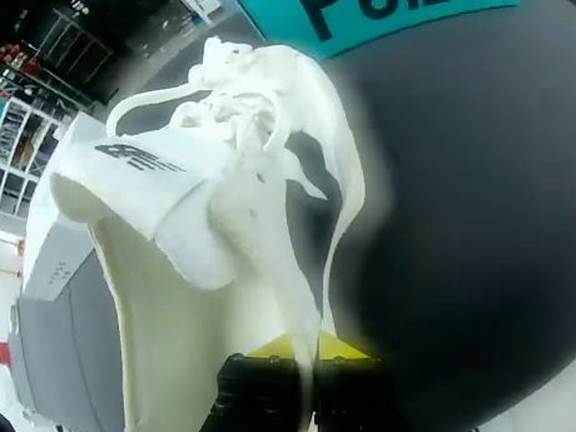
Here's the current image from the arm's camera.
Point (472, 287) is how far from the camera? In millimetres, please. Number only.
155
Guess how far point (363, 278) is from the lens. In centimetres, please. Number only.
19.3
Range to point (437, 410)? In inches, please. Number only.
5.4
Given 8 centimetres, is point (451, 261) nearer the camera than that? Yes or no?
No.
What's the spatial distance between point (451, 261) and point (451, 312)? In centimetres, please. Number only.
3.9
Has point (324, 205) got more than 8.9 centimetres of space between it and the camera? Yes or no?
Yes.
